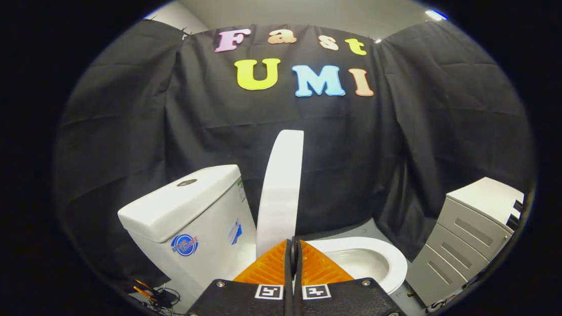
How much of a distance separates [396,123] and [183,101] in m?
1.498

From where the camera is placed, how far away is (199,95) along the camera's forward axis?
92.0 centimetres

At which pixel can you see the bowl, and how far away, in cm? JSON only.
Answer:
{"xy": [372, 259], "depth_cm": 36.5}

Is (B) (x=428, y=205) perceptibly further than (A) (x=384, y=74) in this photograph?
No

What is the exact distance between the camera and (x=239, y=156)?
1.010 meters

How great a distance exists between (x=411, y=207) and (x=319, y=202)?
2.253 feet

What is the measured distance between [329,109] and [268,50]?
0.708 metres

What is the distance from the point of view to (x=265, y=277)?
74 mm

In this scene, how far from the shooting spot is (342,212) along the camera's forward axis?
1119 mm

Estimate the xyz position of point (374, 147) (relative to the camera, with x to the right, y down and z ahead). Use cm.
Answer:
(69.4, -10.6, 110.0)

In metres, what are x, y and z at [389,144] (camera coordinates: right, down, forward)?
(0.796, -0.135, 1.029)

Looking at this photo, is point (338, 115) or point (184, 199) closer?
point (184, 199)

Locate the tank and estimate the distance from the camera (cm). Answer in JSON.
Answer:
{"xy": [191, 206], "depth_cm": 22.3}

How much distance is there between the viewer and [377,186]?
1.129m

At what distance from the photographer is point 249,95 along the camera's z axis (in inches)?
39.00

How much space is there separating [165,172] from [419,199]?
165.3 cm

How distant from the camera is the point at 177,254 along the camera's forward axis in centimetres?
15.7

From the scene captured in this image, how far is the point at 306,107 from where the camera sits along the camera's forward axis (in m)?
1.039
